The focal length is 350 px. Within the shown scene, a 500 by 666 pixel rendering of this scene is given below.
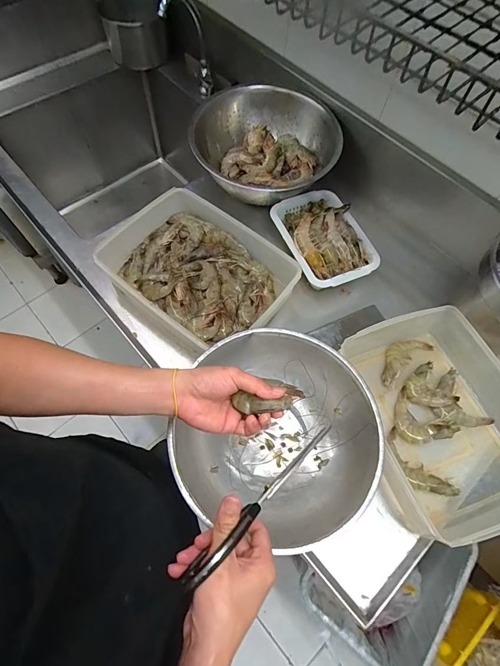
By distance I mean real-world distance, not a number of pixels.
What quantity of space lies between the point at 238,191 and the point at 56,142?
0.78m

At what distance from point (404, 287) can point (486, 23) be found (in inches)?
17.76

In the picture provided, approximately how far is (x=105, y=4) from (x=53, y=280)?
42.88 inches

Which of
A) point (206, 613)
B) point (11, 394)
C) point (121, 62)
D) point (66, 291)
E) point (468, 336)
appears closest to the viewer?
point (206, 613)

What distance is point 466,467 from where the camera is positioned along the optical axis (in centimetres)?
60.7

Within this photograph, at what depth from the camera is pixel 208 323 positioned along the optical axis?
2.260ft

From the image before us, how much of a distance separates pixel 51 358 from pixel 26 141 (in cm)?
104.2

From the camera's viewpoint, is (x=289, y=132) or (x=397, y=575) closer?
(x=397, y=575)

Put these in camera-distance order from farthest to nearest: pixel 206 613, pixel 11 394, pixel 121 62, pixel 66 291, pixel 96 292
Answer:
1. pixel 66 291
2. pixel 121 62
3. pixel 96 292
4. pixel 11 394
5. pixel 206 613

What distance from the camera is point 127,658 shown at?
0.27m

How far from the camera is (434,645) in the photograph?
2.660 feet

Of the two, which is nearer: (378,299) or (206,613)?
(206,613)

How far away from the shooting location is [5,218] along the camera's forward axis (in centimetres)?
133.7

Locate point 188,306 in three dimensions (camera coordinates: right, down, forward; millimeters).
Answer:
(-123, -52, 704)

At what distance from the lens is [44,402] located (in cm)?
40.1

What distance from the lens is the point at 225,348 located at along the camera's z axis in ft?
1.94

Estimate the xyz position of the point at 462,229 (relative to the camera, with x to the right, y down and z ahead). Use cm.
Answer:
(49.0, -23.9, 81.2)

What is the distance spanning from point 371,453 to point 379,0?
0.63 metres

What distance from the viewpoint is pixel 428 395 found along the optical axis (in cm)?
64.8

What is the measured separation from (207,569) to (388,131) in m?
0.88

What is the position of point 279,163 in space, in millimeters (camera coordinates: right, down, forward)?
(71, -412, 857)

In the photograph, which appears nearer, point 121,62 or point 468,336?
point 468,336

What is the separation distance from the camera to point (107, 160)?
1286mm
